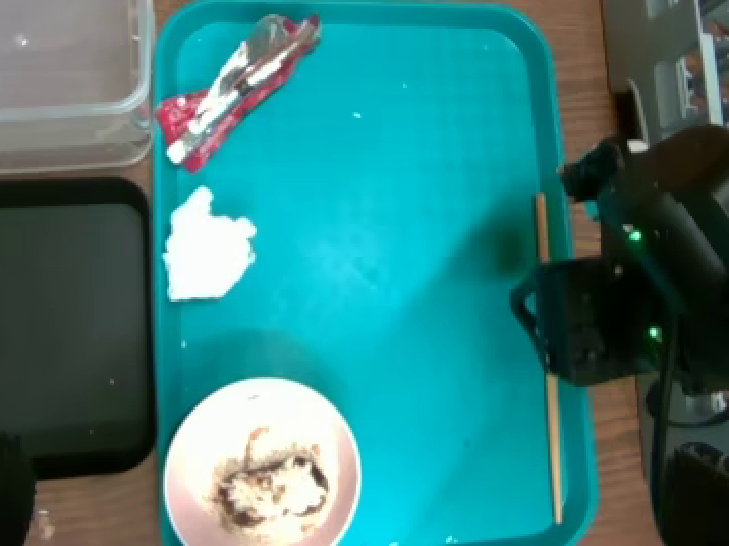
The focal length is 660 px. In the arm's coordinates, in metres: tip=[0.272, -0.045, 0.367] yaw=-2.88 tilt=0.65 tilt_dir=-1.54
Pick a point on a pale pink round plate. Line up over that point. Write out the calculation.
Pale pink round plate: at (273, 404)
Spot straight below the gripper: (254, 378)
Offset right in the image ~ 0.014 m
Offset up in the image ~ -0.017 m
Image right, in the arm's axes = (cos(yaw), sin(yaw)) = (cos(-2.88), sin(-2.88)) = (-0.966, -0.259)
Image up, in the arm's axes = (-sin(yaw), cos(yaw)) = (0.259, -0.966)
Move = offset right * image right + offset up * image up = 0.014 * (-0.966, -0.259) + (-0.017) * (0.259, -0.966) = (-0.018, 0.013) m
Goal = tip + move = (0.272, -0.045) + (-0.018, 0.013) = (0.254, -0.032) m
Distance to move = sqrt((-0.018)**2 + 0.013**2) = 0.022 m
Lined up to begin with (within 0.02 m)? 0.022 >= 0.02, so no
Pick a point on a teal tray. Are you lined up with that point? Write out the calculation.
Teal tray: at (381, 170)
Spot straight below the gripper: (254, 378)
Offset right in the image ~ 0.090 m
Offset up in the image ~ 0.151 m
Image right, in the arm's axes = (cos(yaw), sin(yaw)) = (cos(-2.88), sin(-2.88)) = (-0.966, -0.259)
Image up, in the arm's axes = (-sin(yaw), cos(yaw)) = (0.259, -0.966)
Move = offset right * image right + offset up * image up = 0.090 * (-0.966, -0.259) + 0.151 * (0.259, -0.966) = (-0.048, -0.169) m
Goal = tip + move = (0.272, -0.045) + (-0.048, -0.169) = (0.224, -0.214) m
Distance to move = sqrt((-0.048)**2 + (-0.169)**2) = 0.176 m
Lined up (within 0.02 m)? 0.176 >= 0.02, so no
